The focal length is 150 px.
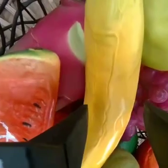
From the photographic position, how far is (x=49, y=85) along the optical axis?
0.097 meters

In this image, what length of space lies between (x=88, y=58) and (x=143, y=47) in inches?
1.70

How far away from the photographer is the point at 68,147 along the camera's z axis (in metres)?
0.062

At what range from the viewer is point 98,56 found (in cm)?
9.6

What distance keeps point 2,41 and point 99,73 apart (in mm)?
146

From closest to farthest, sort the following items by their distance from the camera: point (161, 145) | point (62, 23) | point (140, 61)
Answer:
1. point (161, 145)
2. point (140, 61)
3. point (62, 23)

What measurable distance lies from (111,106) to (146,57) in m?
0.049

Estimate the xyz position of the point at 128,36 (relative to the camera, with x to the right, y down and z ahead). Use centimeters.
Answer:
(2.7, -2.9, 8.8)

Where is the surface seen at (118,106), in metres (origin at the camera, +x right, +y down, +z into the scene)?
(0.024, 0.015, 0.102)

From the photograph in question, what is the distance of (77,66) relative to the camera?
0.396 feet

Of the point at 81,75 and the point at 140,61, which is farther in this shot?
the point at 81,75

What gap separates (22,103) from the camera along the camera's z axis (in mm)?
105

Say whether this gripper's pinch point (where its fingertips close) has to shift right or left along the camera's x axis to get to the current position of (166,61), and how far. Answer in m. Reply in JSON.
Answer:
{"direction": "right", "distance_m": 0.040}

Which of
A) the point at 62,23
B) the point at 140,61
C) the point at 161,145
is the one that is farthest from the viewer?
the point at 62,23

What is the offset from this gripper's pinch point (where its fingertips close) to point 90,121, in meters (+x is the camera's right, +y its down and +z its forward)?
(-0.017, 0.008, 0.002)

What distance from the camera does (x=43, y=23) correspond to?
4.91 inches

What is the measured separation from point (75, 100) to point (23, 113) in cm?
4.9

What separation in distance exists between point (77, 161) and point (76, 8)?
0.355ft

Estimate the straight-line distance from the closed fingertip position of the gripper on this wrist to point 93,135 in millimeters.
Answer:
24

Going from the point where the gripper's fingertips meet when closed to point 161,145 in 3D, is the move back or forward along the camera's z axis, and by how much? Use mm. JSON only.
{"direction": "back", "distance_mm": 35}

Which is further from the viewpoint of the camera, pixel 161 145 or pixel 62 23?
pixel 62 23

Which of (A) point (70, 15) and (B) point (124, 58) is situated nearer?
(B) point (124, 58)

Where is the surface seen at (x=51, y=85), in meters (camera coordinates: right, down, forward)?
(-0.020, 0.001, 0.097)

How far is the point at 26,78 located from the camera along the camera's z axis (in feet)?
0.322

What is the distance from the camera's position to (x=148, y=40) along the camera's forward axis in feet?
0.341

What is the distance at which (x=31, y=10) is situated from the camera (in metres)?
0.189

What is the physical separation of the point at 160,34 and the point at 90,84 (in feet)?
0.196
